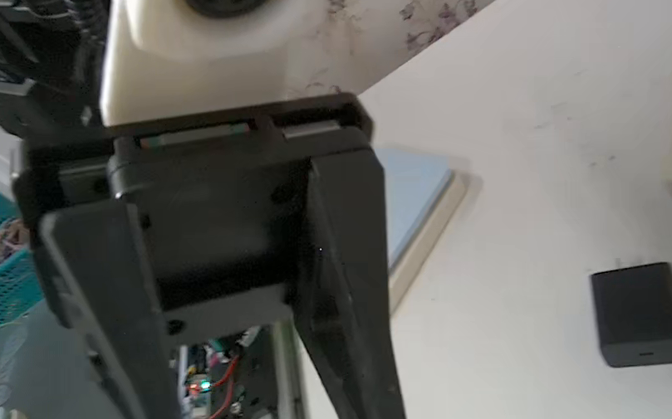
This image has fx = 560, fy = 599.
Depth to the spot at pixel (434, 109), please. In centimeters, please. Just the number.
61.8
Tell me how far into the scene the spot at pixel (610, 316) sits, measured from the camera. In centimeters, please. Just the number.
36.0
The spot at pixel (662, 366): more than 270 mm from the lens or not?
Yes.
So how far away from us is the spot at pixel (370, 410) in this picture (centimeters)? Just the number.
13.1
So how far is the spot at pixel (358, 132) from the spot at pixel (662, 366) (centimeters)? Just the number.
29.0
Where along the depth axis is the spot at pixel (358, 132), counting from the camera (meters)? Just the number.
0.164
